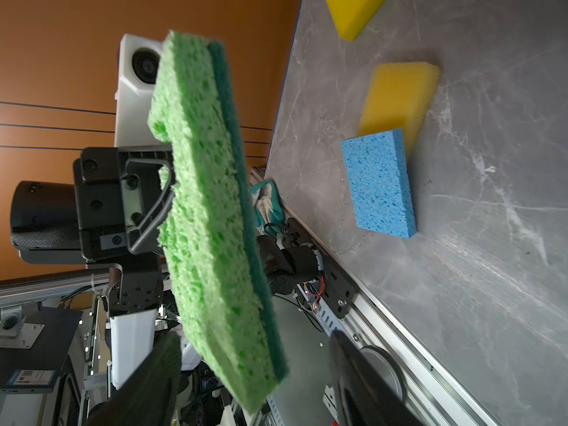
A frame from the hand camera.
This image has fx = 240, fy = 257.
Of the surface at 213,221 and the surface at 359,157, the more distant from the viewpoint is the surface at 359,157.
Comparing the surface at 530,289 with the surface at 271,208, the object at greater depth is the surface at 271,208.
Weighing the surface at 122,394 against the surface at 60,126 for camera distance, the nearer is the surface at 122,394.
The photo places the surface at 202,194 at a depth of 2.8 in.
